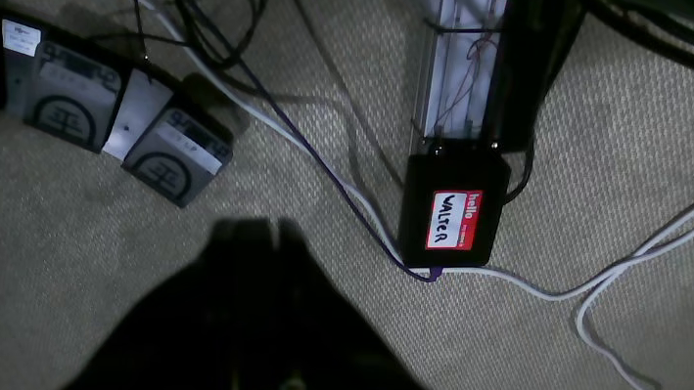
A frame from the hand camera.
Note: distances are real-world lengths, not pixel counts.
1. Say how far the spot at (222,19) is from the spot at (151,130). Roughly is fine.
14 centimeters
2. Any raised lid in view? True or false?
false
3. Give the depth of the black box at (453,208) relative to the camera. Roughly is fine.
61 centimeters
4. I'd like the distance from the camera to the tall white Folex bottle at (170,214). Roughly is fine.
no tall white Folex bottle visible
